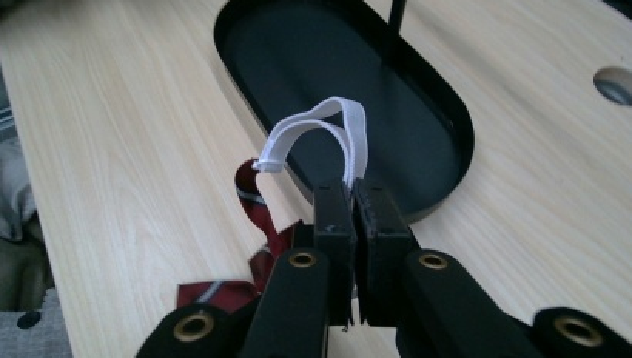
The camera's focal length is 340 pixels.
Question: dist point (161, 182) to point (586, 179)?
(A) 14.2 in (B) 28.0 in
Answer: (A) 14.2 in

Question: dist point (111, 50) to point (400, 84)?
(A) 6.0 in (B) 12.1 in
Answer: (B) 12.1 in

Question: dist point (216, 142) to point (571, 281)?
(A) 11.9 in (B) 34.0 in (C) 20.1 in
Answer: (A) 11.9 in

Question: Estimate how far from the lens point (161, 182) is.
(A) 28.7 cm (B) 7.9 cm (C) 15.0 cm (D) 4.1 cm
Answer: (A) 28.7 cm

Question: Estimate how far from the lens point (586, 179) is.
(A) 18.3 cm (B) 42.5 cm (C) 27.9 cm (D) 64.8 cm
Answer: (C) 27.9 cm

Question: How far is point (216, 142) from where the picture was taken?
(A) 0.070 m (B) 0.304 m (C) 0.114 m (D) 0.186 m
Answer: (B) 0.304 m

